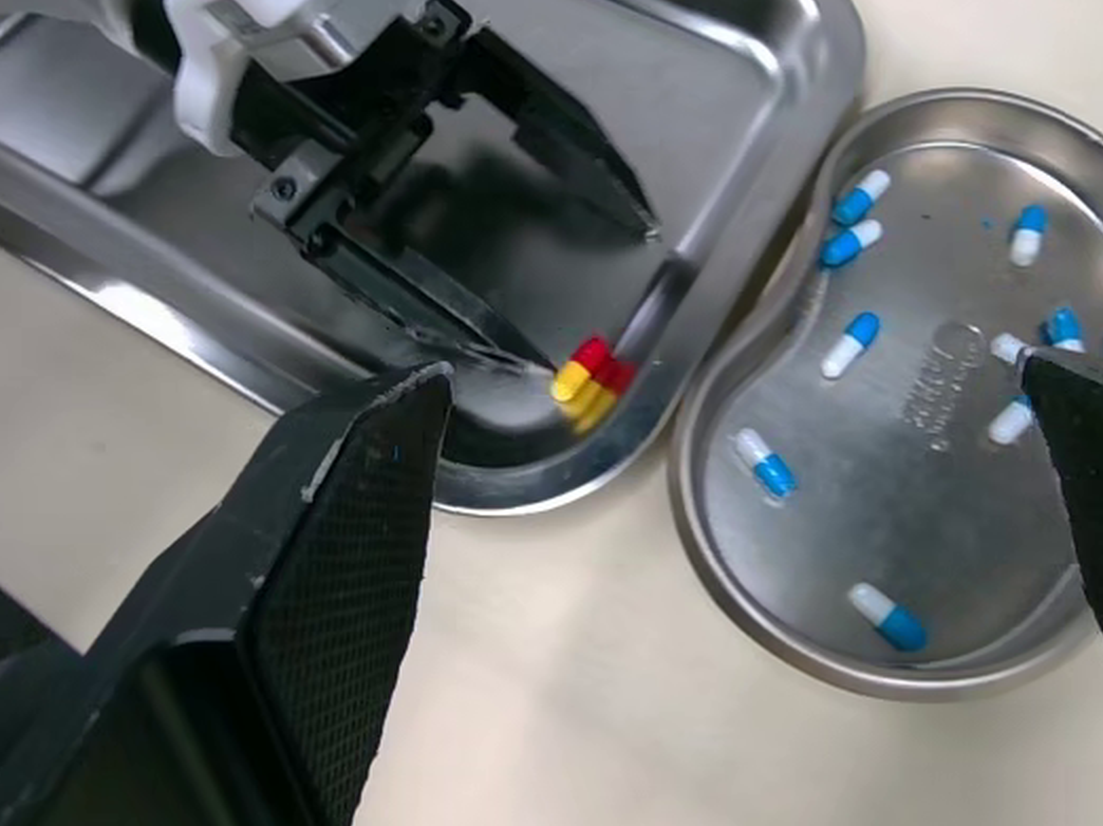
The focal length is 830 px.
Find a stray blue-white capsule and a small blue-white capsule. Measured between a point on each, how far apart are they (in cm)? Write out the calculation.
Stray blue-white capsule: at (759, 459), depth ≈ 21.7 cm
Small blue-white capsule: at (896, 624), depth ≈ 19.8 cm
Difference across the image ≈ 4.8 cm
Depth difference = 21.7 − 19.8 = 1.9 cm
Total distance = √(difference across the image² + depth difference²) = √(4.8² + 1.9²) = 5.2 cm
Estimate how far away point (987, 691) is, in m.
0.182
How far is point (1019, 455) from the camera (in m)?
0.220
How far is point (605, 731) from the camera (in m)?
0.194
